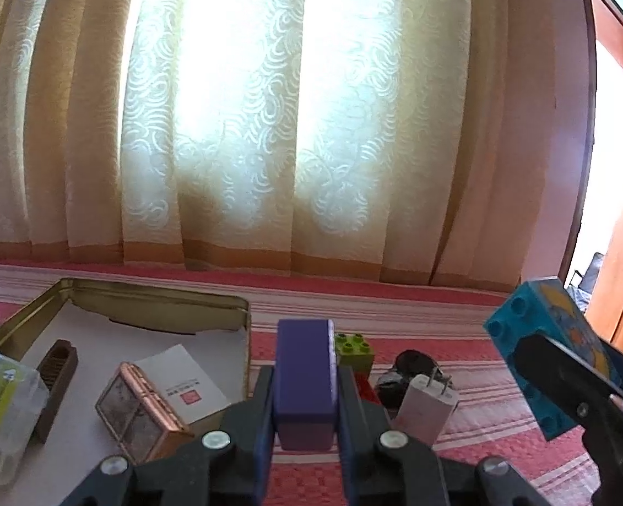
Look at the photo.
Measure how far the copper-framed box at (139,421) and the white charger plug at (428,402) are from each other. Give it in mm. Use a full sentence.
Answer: The actual distance between the copper-framed box at (139,421) and the white charger plug at (428,402) is close to 186 mm.
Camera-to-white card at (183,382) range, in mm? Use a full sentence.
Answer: The white card at (183,382) has a depth from the camera of 194 mm.
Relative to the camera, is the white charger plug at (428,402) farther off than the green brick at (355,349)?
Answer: no
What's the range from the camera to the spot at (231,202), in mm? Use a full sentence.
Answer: The camera is separated from the spot at (231,202) by 458 mm.
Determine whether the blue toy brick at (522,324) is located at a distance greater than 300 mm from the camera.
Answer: no
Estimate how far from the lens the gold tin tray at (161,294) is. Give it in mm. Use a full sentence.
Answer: The photo places the gold tin tray at (161,294) at a depth of 286 mm.
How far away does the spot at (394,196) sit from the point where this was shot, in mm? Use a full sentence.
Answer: The spot at (394,196) has a depth from the camera of 531 mm.
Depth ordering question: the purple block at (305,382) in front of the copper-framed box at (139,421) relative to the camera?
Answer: yes
